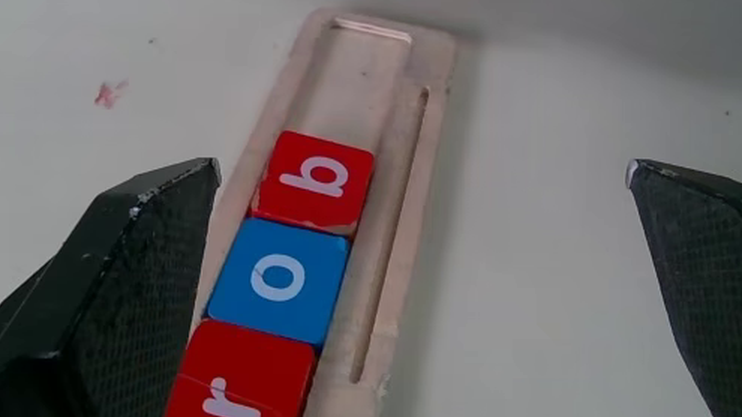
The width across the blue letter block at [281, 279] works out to 3 cm.
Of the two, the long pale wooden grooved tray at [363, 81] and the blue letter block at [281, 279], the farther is the long pale wooden grooved tray.
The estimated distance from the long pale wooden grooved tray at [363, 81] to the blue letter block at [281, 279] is 8 cm.
